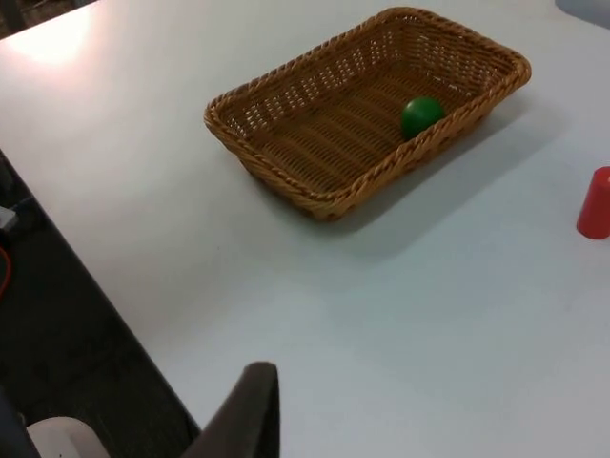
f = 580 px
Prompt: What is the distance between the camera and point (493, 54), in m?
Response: 0.606

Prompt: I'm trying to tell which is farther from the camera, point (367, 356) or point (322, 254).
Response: point (322, 254)

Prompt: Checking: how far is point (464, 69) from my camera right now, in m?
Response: 0.636

